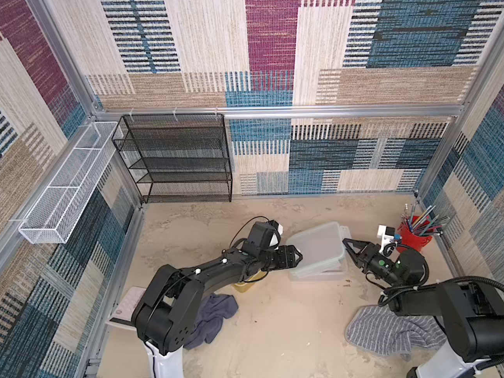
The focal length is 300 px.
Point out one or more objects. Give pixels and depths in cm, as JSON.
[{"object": "black wire mesh shelf", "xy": [169, 156], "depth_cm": 111.1}, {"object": "white wire mesh basket", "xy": [56, 210], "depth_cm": 73.4}, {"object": "pens in red cup", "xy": [422, 223], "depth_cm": 100.1}]
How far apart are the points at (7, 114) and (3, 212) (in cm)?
21.5
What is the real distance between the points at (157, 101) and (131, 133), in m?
0.144
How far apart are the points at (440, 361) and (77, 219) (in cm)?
86.2
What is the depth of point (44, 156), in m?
0.757
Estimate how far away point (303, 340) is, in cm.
86.1
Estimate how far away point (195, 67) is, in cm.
85.6
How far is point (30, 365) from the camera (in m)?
0.702
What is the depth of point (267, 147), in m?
1.096
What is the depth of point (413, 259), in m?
0.724
